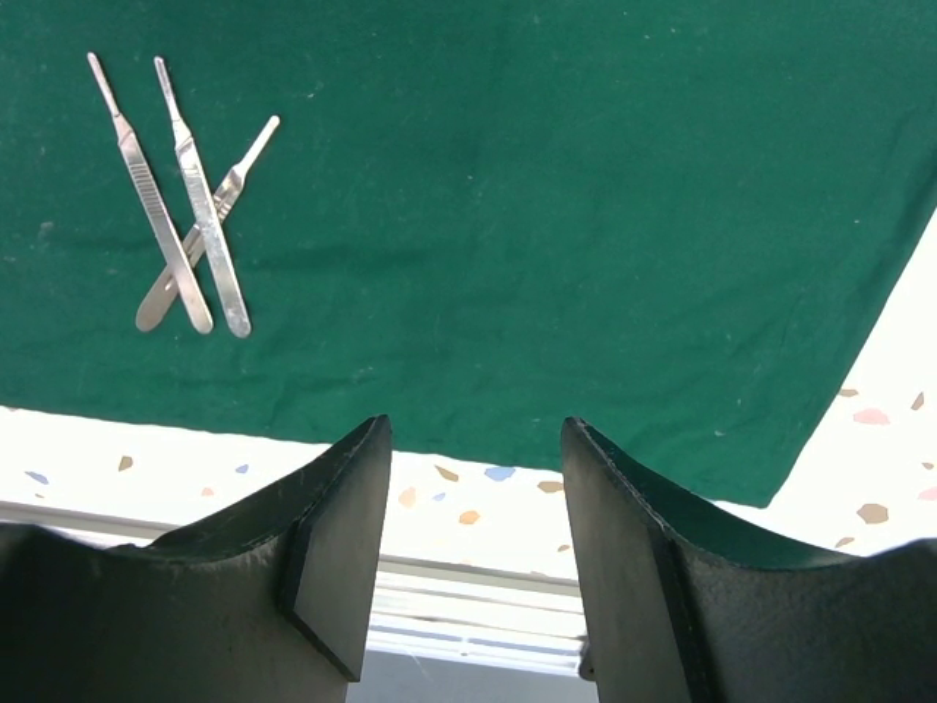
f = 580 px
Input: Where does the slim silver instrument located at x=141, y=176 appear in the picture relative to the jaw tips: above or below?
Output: The slim silver instrument located at x=141, y=176 appears above the jaw tips in the picture.
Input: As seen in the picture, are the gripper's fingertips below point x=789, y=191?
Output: Yes.
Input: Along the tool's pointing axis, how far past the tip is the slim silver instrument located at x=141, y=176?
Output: 138 millimeters more.
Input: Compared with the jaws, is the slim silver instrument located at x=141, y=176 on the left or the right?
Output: From what I can see, left.
